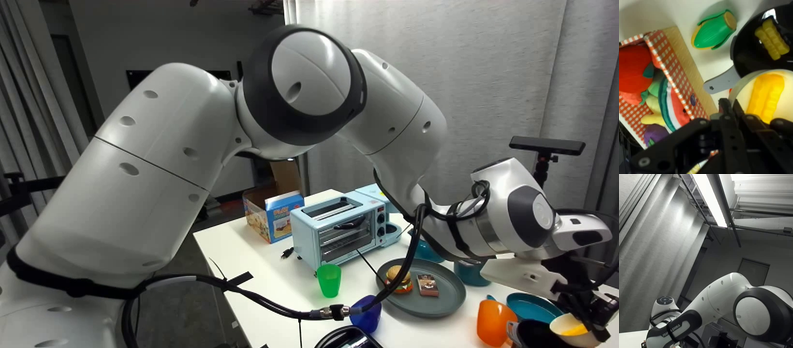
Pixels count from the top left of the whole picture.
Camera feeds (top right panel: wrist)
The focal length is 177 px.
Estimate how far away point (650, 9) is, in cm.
30.7
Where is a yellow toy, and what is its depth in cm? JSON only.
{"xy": [765, 96], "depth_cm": 18.2}
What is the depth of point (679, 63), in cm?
28.1
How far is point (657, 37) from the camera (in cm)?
23.8
